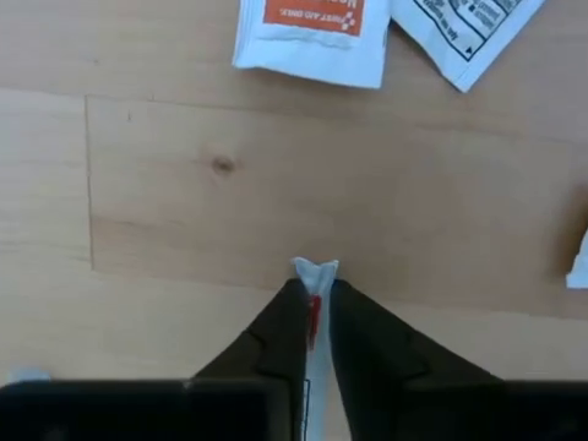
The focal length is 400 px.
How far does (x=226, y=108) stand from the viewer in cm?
8.6

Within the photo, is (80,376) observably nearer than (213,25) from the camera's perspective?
No

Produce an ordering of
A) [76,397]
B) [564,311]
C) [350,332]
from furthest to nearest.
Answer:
[564,311], [350,332], [76,397]

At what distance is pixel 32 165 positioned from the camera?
90 mm

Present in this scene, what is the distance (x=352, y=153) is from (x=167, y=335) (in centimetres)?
6.6

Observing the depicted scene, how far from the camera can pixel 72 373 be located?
10.7 cm

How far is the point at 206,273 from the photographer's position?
0.322 feet

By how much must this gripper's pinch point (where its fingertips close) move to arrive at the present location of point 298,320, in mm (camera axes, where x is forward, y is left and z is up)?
(-30, 5, 0)

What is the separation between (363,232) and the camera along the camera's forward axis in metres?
0.095

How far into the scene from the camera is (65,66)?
0.274 feet

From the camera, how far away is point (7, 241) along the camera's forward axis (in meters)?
0.095

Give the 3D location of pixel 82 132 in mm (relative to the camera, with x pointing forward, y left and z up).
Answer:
(88, 48, 20)

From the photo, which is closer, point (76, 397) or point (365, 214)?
point (76, 397)

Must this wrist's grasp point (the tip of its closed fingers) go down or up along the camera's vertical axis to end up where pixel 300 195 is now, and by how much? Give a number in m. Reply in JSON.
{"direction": "up", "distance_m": 0.026}

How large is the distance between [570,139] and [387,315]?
0.056 meters

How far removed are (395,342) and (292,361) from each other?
0.019 m

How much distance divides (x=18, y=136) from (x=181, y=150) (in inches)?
1.49

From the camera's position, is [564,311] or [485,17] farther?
[564,311]

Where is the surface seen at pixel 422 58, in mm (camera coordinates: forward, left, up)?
(83, -26, 34)

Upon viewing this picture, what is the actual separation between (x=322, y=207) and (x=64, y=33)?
6.7cm

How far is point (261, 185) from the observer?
9.1 centimetres

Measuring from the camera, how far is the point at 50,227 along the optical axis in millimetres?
94

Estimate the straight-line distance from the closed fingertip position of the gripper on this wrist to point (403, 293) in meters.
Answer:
0.024

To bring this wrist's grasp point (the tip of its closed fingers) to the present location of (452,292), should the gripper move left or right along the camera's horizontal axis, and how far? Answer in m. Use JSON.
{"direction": "right", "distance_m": 0.034}

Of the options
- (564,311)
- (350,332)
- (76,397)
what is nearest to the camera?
(76,397)

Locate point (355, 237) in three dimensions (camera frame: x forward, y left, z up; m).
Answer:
(0.095, -0.015, -0.004)

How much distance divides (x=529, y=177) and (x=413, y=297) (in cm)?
3.8
